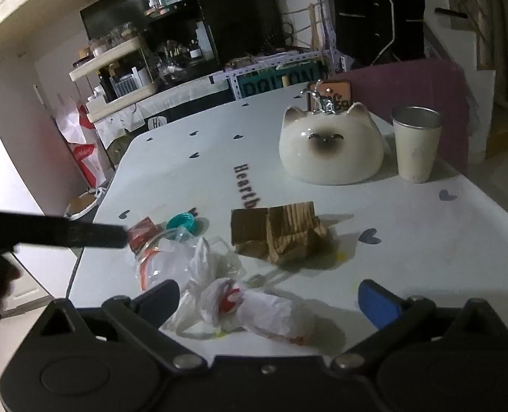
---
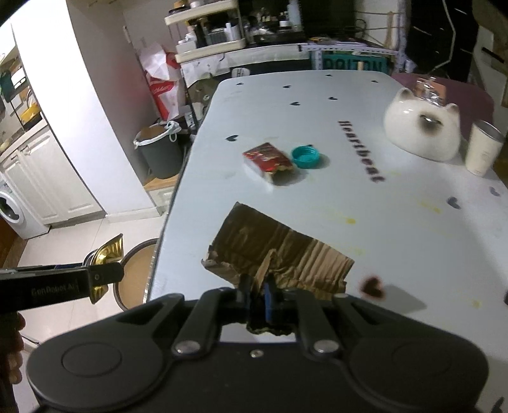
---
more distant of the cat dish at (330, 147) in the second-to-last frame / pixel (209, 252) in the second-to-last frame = The cat dish at (330, 147) in the second-to-last frame
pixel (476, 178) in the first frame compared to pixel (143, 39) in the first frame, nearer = Pixel (143, 39) in the first frame
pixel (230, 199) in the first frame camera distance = 46.6 centimeters
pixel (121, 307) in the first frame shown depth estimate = 8.2 centimeters
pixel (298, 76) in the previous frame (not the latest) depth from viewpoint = 99.1 centimeters
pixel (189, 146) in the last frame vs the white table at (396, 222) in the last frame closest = The white table at (396, 222) in the last frame
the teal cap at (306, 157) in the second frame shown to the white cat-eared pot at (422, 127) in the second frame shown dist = 23.5 centimeters
